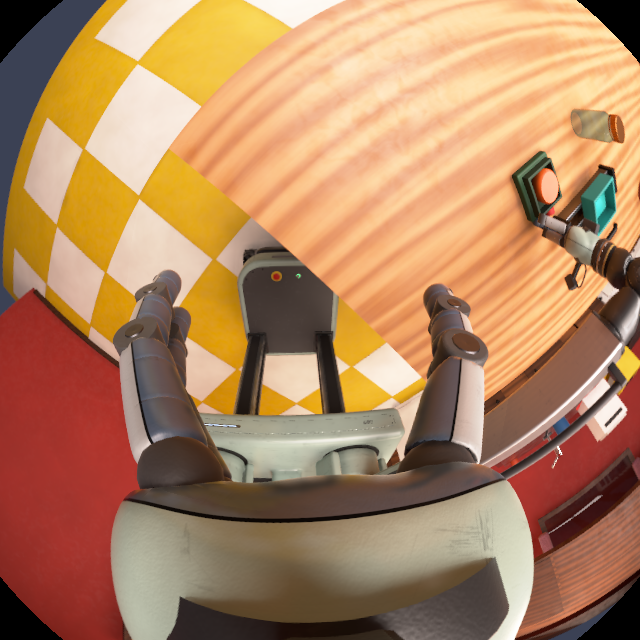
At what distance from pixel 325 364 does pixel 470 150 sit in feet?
3.165

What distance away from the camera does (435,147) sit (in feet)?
0.892

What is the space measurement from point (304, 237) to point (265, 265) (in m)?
0.752

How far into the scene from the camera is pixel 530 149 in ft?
0.831

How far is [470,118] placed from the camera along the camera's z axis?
23.9cm

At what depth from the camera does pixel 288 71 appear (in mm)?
203

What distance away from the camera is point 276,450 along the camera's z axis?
0.513m

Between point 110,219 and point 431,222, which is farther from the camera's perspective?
point 110,219

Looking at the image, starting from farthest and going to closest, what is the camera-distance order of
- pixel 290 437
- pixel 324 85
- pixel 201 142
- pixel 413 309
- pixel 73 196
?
pixel 73 196 → pixel 290 437 → pixel 413 309 → pixel 201 142 → pixel 324 85

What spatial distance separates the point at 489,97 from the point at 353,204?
0.316 metres

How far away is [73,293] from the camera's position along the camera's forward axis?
1.225m

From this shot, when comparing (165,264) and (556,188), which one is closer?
(556,188)

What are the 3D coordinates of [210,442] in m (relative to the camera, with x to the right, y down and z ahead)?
(-0.034, 0.038, 0.065)

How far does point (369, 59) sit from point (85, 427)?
2263mm

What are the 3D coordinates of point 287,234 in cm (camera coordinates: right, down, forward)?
(-4.7, -12.3, 33.9)

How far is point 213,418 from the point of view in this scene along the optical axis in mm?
535

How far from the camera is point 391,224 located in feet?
1.116

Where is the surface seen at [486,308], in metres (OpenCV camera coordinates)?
(0.354, -0.024, 0.444)

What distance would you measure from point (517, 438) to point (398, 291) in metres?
0.303

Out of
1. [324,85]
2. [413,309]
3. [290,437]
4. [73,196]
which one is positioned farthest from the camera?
[73,196]

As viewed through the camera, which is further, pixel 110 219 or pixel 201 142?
pixel 110 219

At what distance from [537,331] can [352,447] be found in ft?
1.971

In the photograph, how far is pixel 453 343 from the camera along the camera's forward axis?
0.081 metres
